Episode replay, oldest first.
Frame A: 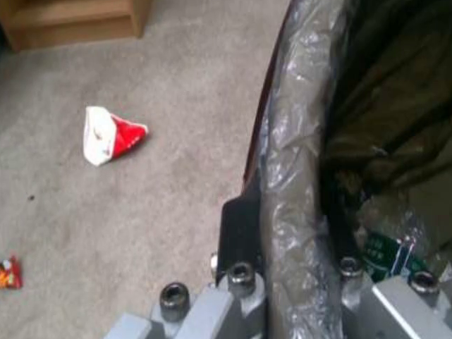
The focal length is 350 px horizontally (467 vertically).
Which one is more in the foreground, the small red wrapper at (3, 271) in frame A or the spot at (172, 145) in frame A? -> small red wrapper at (3, 271) in frame A
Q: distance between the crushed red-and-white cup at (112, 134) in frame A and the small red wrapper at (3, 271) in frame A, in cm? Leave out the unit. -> 30.1
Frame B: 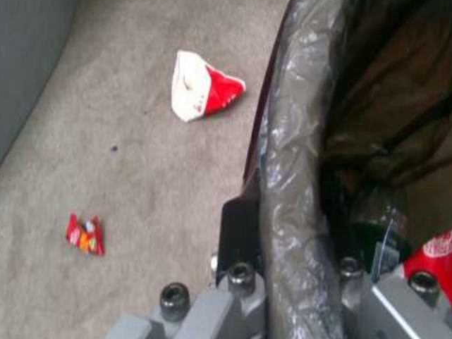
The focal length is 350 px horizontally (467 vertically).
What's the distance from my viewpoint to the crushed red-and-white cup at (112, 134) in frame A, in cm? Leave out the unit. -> 82.0
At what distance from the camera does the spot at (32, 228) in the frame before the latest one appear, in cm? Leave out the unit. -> 75.1
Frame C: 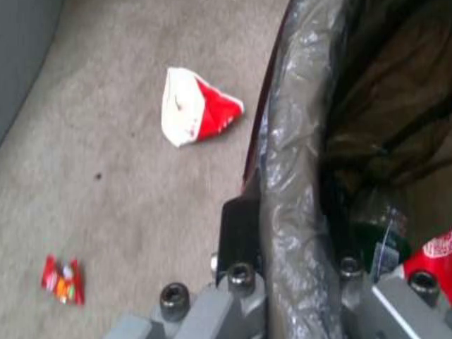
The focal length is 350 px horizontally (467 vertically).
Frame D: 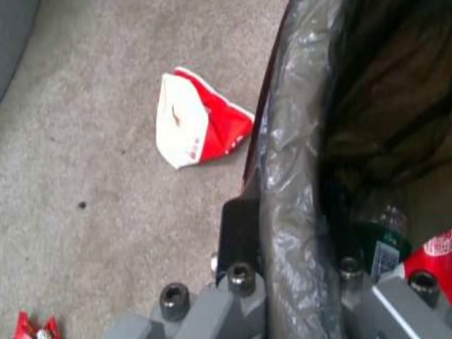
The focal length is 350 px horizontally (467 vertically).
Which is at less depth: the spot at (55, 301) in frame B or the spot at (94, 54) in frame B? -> spot at (55, 301) in frame B
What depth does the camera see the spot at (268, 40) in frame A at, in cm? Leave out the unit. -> 101.4
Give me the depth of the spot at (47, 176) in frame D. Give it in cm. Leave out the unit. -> 56.6
